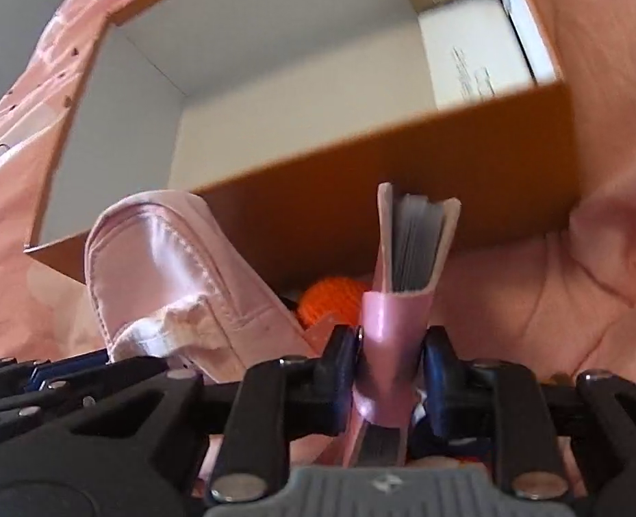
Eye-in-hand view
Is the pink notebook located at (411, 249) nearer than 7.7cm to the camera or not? No
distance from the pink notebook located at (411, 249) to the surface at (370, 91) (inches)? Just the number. 9.4
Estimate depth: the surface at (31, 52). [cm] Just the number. 146.9
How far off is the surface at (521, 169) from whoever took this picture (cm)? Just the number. 19.9
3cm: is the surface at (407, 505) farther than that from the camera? Yes
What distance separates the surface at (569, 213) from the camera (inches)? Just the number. 8.9
